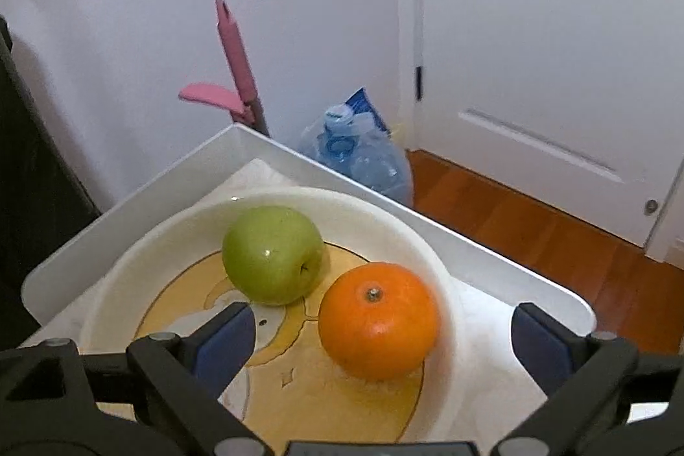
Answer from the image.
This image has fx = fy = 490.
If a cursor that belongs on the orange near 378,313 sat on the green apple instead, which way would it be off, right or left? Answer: Left.
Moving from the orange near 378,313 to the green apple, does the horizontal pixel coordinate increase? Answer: No.
